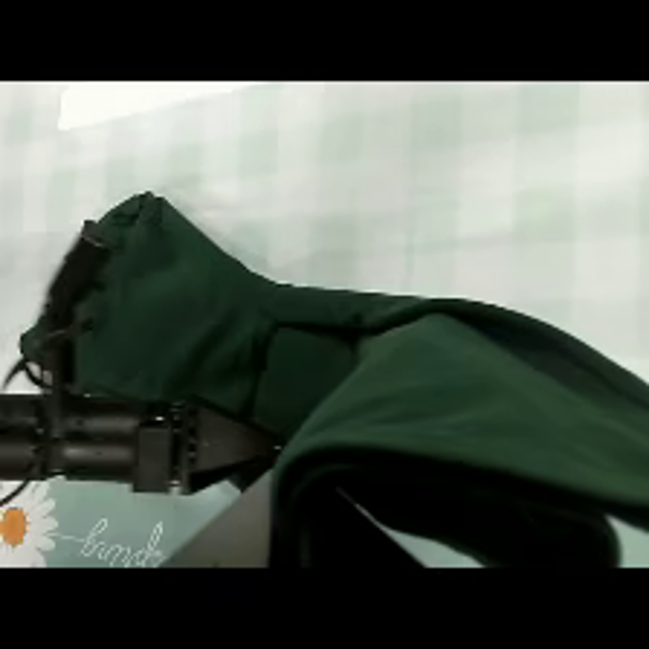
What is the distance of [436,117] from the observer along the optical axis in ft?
1.622

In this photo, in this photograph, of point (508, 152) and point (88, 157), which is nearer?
point (508, 152)

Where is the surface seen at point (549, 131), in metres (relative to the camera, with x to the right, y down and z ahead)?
(0.182, -0.156, 0.455)

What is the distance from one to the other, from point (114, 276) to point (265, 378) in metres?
0.153

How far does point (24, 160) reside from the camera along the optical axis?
0.711 m

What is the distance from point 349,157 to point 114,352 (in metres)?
0.240

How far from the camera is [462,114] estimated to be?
0.485 meters

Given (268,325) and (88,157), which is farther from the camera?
(88,157)

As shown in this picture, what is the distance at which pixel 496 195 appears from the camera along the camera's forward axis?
467 mm

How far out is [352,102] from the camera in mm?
529

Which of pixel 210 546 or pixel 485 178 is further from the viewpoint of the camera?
pixel 485 178

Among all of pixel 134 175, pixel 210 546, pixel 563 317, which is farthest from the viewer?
pixel 134 175

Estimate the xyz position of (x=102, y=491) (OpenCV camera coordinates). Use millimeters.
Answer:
(-165, 121, 613)

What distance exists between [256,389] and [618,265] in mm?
255

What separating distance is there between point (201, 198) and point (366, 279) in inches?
7.08

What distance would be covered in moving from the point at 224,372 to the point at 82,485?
0.223 m

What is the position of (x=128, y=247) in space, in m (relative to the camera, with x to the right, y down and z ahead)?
(-0.122, -0.091, 0.532)

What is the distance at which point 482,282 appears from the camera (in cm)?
46.7

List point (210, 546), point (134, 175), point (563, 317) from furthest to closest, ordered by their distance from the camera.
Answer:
1. point (134, 175)
2. point (563, 317)
3. point (210, 546)

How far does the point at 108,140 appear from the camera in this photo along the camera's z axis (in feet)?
2.146

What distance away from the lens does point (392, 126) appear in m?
0.510

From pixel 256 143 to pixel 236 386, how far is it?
0.220 m

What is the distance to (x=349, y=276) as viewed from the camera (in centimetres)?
51.7
